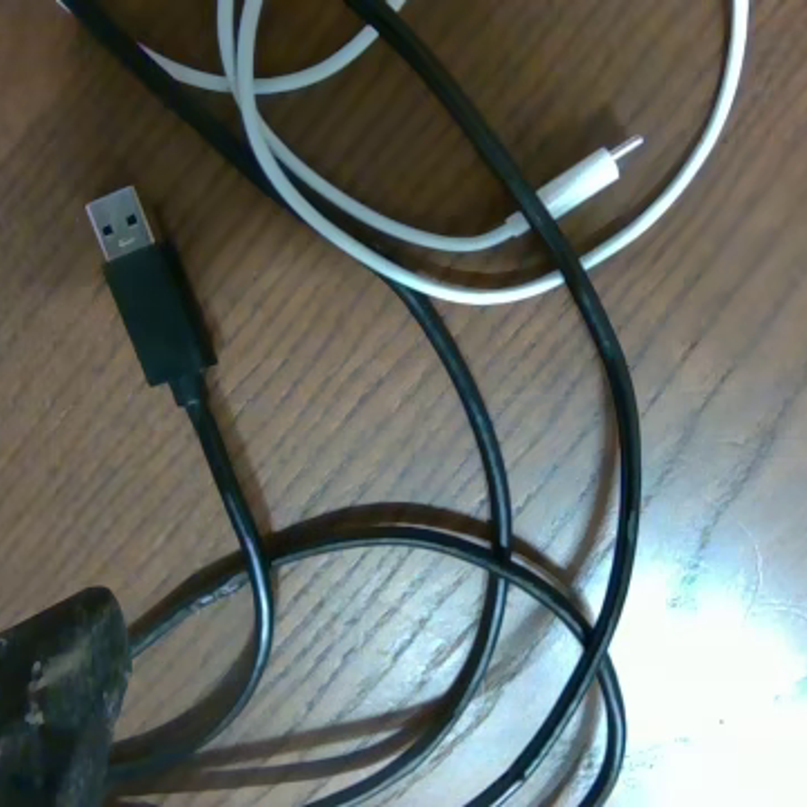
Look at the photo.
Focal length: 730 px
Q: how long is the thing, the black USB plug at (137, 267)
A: Around 45 mm, longest side.
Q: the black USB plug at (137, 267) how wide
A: Around 15 mm, I'd say.
